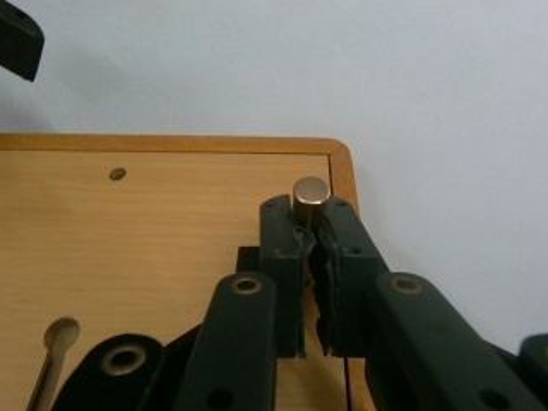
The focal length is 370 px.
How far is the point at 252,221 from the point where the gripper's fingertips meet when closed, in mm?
18

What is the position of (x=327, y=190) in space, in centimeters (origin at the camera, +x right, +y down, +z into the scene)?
(1.3, -0.4, 9.0)

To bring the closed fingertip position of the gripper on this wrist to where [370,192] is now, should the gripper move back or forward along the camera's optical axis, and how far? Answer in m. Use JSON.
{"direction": "forward", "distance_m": 0.044}

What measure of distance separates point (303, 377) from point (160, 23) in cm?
22.2

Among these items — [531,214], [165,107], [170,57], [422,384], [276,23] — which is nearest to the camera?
[422,384]

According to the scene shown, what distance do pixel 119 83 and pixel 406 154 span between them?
0.15 m

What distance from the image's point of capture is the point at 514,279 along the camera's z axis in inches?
5.26

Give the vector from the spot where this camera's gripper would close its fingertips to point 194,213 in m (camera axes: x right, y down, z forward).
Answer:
(-0.035, -0.004, 0.012)

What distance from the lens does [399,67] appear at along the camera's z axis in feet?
0.68

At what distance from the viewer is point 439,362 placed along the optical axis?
0.164ft

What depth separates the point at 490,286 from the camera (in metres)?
0.13

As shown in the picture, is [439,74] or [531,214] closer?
[531,214]

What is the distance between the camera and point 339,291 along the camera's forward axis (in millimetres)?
73

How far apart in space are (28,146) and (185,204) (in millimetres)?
70

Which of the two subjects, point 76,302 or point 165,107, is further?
point 165,107

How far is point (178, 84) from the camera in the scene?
197 millimetres

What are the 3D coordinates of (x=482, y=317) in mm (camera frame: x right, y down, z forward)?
(70, 38, 126)

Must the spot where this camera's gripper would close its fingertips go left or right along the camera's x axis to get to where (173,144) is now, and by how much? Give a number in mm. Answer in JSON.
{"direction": "left", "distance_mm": 47}

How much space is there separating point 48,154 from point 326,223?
113mm

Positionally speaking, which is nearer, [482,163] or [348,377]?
[348,377]

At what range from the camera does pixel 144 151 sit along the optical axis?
141 millimetres

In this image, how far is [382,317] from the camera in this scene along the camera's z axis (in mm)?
64

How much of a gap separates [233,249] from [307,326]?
0.04m

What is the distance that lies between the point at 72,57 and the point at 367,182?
0.581 feet

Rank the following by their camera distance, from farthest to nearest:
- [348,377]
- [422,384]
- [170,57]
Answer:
[170,57], [348,377], [422,384]

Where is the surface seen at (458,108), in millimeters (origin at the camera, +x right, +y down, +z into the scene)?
(93, -49, 187)

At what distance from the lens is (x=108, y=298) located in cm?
10.8
